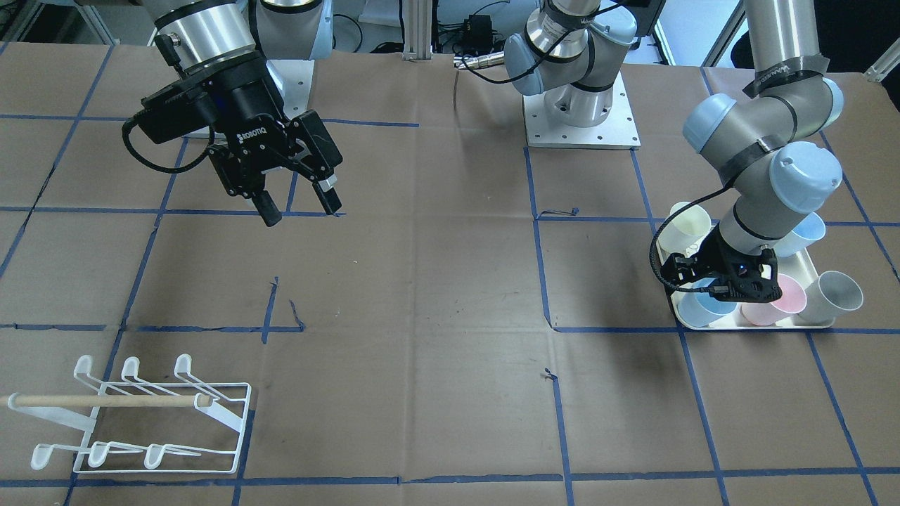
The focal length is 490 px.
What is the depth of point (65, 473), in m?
0.717
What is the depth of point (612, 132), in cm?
109.2
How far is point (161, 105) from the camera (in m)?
0.411
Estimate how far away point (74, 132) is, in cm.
103.6
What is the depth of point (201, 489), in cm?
71.5
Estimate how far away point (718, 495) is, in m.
0.744
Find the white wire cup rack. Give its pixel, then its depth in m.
(174, 440), 0.744 m
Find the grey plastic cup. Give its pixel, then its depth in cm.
(834, 294), 87.9 cm
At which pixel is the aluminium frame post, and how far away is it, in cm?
(417, 14), 109.0 cm
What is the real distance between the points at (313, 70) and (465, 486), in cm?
95.6
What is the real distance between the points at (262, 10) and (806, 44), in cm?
87.3
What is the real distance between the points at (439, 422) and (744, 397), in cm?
51.6
